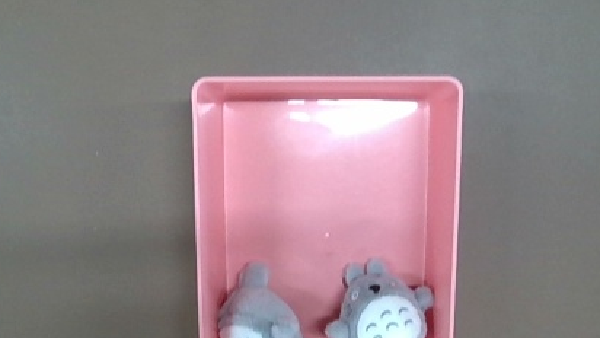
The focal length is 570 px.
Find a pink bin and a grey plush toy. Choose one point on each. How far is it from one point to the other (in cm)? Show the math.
Pink bin: at (325, 172), depth ≈ 60.6 cm
Grey plush toy: at (383, 325), depth ≈ 55.9 cm
Difference in the image plane ≈ 16.6 cm
Depth difference = 60.6 − 55.9 = 4.7 cm
Straight-line distance = √(difference in the image plane² + depth difference²) = √(16.6² + 4.7²) = 17.3 cm
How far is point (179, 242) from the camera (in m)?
0.621
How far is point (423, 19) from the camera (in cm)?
57.9
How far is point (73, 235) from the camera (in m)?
0.623
